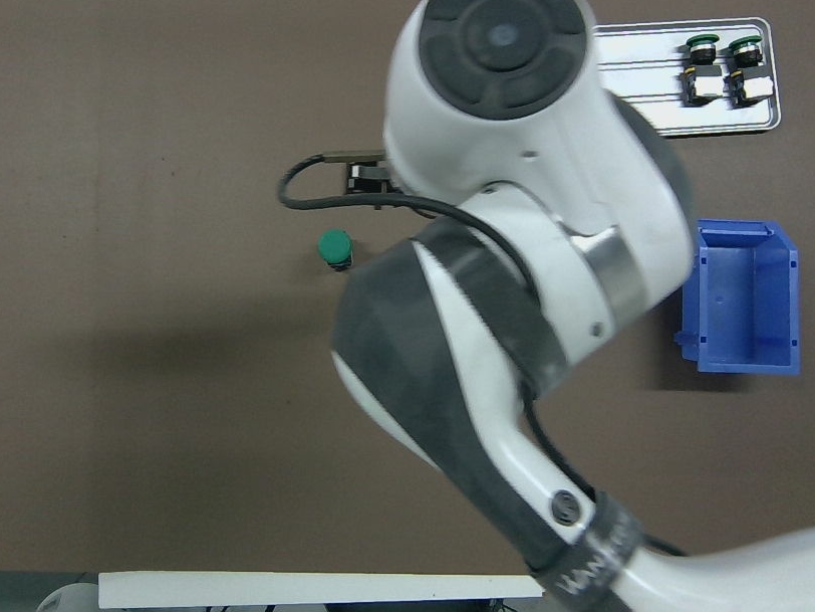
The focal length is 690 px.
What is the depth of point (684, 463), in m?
0.836
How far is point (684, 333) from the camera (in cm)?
82.5
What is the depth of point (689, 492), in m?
0.830
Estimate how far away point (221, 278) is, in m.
0.848
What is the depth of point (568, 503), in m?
0.284
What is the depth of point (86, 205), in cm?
84.8
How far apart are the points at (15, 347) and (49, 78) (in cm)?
33.8
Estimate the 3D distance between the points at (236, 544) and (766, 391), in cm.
66.6
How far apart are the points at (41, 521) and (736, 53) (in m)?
1.016
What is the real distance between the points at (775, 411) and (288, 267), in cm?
62.1
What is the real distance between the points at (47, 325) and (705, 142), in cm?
84.7
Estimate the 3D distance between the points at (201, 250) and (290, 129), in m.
0.189
